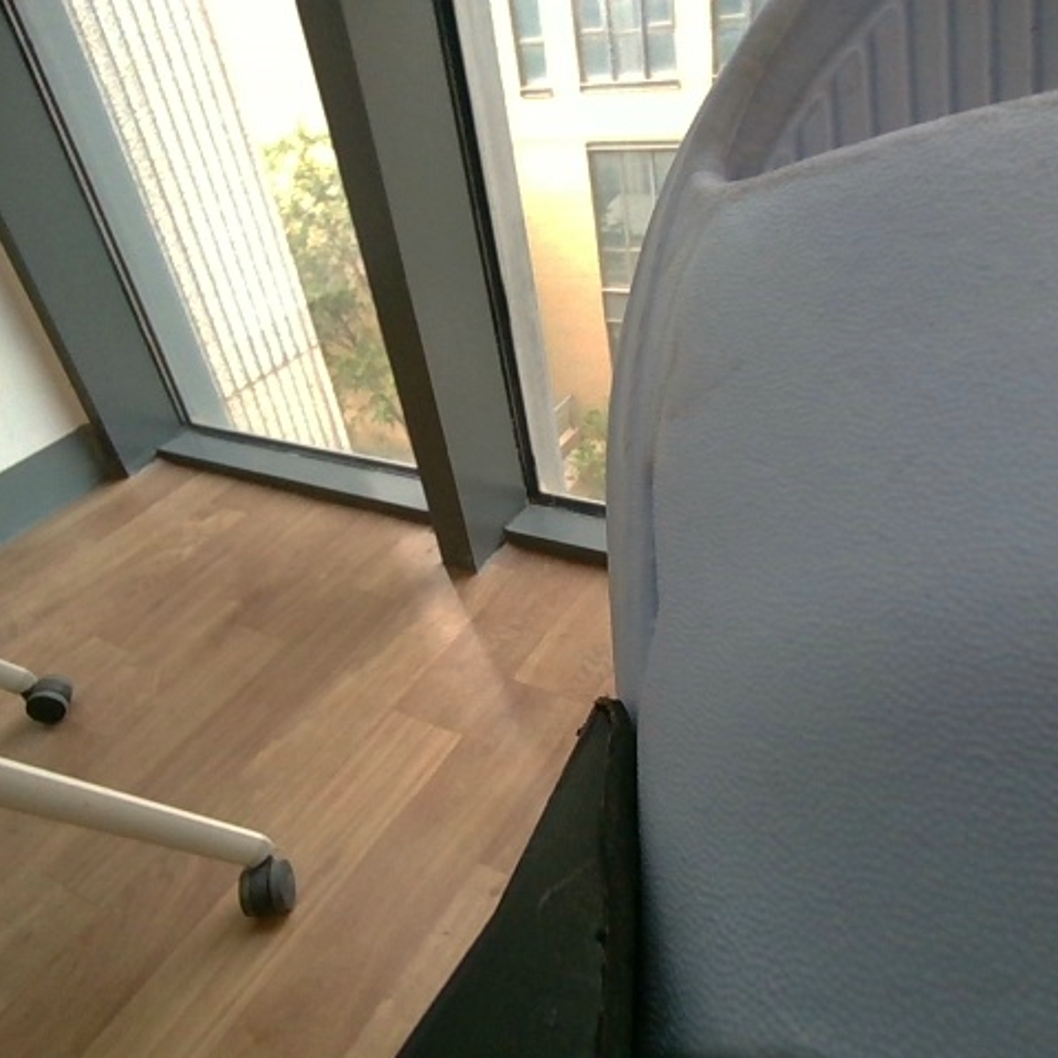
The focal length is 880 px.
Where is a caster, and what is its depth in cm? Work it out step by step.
Pixel: (265, 887)
Edges: (266, 858), (266, 915)
Size in the image = 915 - 858 = 57 px
True size ≈ 4.9 cm
Distance from the camera = focal length * true size / size in the image = 880 * 4.9 / 57 = 75.6 cm
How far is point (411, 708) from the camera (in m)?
0.980
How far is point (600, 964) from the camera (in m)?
0.065
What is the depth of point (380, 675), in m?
1.033
